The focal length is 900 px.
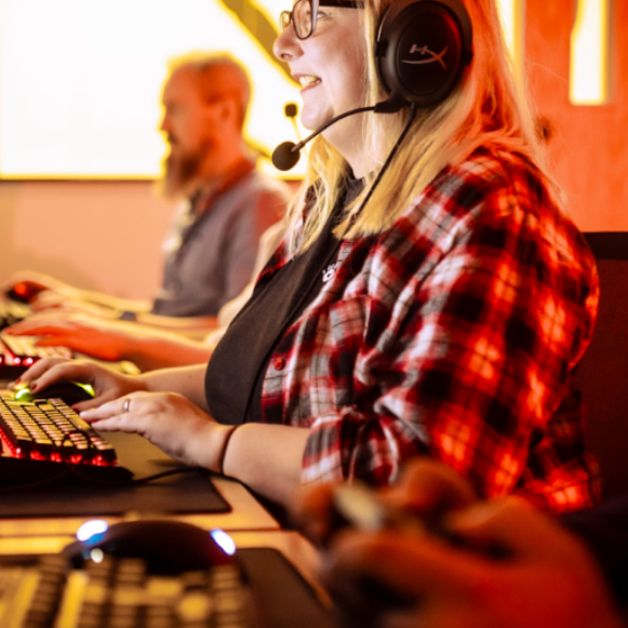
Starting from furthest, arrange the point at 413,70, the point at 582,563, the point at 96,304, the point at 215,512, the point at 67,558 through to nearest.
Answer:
1. the point at 96,304
2. the point at 413,70
3. the point at 215,512
4. the point at 67,558
5. the point at 582,563

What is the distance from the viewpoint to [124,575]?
0.54 m

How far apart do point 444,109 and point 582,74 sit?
2.15 metres

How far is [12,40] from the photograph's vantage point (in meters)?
3.01

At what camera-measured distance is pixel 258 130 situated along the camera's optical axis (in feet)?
10.7

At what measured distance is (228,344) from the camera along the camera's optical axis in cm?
124

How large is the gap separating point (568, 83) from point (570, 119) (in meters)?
0.11

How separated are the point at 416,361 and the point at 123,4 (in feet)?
8.54

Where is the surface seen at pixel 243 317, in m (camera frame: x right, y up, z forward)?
(-0.10, 0.00, 1.26)

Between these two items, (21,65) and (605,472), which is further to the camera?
(21,65)

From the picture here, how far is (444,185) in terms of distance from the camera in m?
0.97

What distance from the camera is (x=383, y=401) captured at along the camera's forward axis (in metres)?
0.86

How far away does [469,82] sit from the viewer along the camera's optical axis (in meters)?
1.10

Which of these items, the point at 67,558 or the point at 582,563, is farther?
the point at 67,558

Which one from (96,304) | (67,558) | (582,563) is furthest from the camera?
(96,304)

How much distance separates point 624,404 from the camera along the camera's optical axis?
43.6 inches

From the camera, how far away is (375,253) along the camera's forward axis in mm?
1001

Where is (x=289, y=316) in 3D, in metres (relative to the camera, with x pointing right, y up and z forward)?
(-0.03, 0.00, 1.14)

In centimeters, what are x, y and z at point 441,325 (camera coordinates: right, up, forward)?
(12, -1, 85)

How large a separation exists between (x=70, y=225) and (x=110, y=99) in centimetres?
46

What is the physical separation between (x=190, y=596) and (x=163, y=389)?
0.89 meters

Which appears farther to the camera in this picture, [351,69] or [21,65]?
[21,65]

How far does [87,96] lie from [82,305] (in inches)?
47.5
